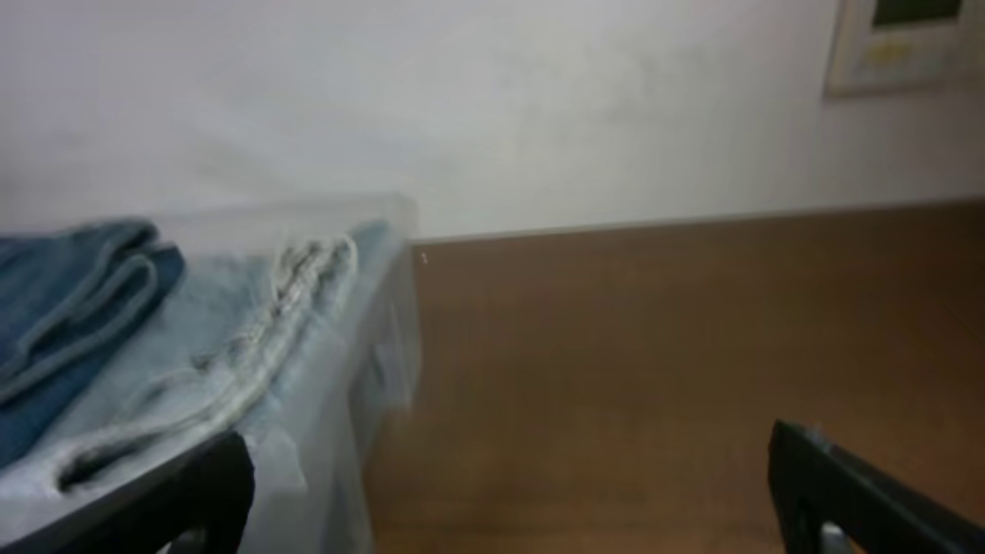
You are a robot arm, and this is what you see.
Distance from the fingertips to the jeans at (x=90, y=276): 13.6 inches.
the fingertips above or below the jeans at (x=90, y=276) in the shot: Below.
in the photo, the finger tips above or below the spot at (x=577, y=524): Above.
